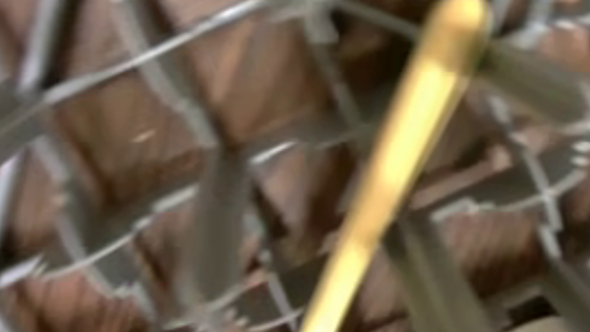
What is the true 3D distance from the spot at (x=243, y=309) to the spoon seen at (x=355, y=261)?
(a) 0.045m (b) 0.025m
a
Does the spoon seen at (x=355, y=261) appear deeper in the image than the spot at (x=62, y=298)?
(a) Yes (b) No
b
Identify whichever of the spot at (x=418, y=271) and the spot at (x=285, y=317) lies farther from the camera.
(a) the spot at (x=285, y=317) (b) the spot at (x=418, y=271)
a
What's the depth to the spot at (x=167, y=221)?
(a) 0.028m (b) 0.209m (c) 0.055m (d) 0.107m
b
